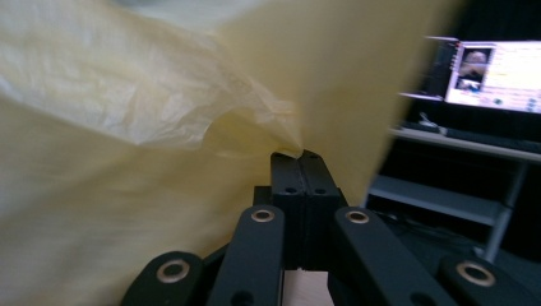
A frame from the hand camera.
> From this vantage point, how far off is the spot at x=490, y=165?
Somewhere near 159 centimeters.
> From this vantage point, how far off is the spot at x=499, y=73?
Somewhere near 143 centimeters.
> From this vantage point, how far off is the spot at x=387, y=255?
Somewhere near 6 centimeters.
